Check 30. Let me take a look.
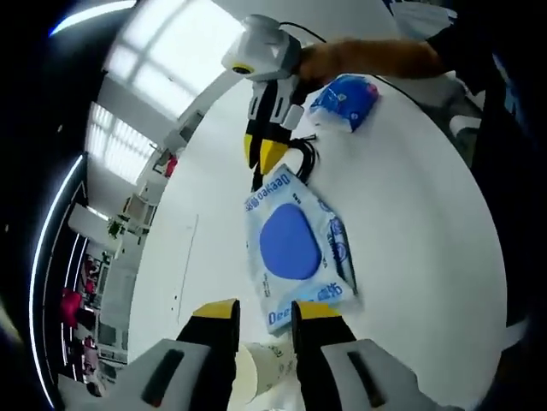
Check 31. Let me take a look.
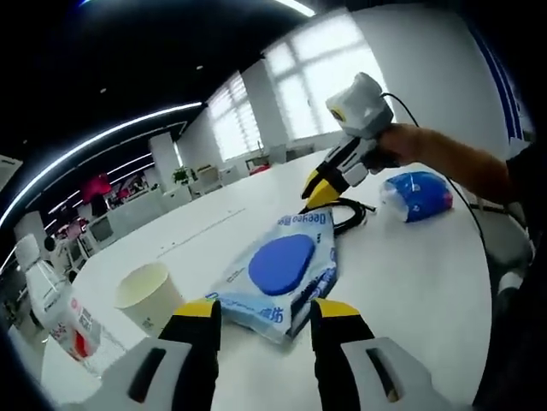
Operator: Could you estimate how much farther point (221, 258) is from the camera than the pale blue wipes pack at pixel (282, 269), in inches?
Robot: I'd say 3.7 in.
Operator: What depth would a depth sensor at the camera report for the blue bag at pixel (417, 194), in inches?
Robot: It's about 8.9 in away.
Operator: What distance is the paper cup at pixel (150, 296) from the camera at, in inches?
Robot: 4.3 in from the camera.
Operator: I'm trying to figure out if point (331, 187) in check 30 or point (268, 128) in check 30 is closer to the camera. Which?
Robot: Point (268, 128) in check 30 is in front.
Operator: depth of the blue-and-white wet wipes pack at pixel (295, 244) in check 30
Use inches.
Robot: About 8.8 in from the camera.
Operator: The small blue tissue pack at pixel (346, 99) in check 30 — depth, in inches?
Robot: That's 9.5 in.
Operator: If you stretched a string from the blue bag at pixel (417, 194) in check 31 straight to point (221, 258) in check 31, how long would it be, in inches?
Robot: ~14.0 in
